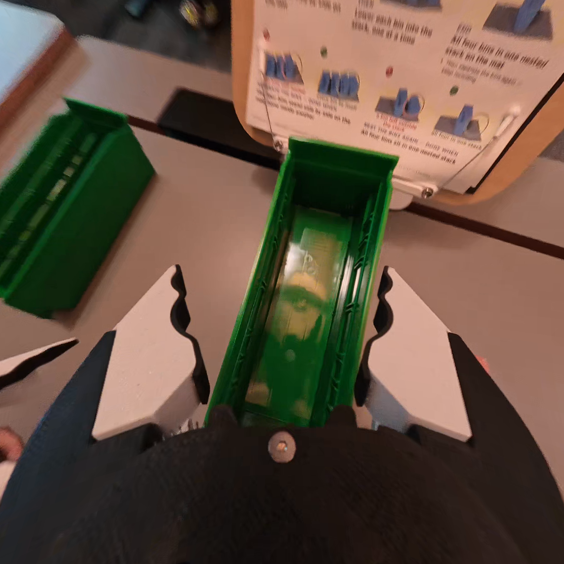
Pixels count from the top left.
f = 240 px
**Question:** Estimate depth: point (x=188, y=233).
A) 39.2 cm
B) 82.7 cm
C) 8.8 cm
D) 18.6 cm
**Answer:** A

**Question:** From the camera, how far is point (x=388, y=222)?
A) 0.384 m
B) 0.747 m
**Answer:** A

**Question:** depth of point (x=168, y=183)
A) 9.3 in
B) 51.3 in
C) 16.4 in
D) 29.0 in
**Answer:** C

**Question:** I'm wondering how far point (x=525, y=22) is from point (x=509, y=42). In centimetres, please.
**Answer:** 1.2 cm

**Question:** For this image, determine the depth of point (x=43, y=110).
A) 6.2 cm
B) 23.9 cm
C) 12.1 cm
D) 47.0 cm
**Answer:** D

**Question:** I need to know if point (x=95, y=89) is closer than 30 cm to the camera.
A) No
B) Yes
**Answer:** A

